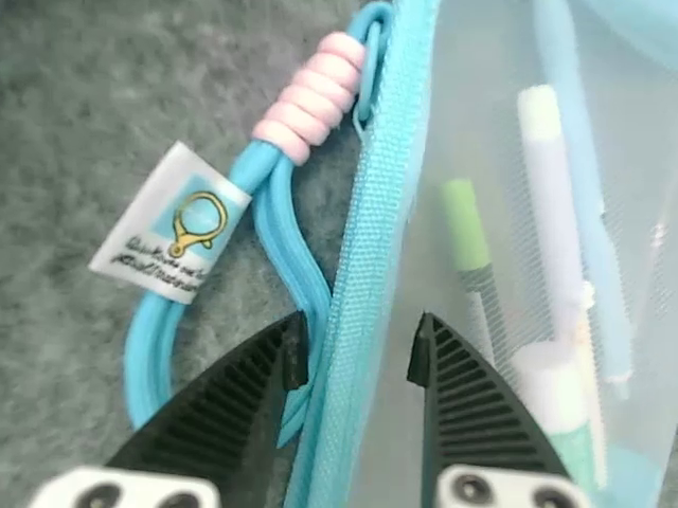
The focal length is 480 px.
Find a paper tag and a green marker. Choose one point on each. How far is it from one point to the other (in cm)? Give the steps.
Paper tag: at (173, 232), depth ≈ 10.9 cm
Green marker: at (471, 261), depth ≈ 14.8 cm
Offset in the image plane ≈ 7.8 cm
Depth offset = 14.8 - 10.9 = 3.9 cm
Distance = √(offset in the image plane² + depth offset²) = √(7.8² + 3.9²) = 8.7 cm
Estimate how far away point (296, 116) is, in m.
0.120
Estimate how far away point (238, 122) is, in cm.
12.2
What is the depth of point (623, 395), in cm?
18.3
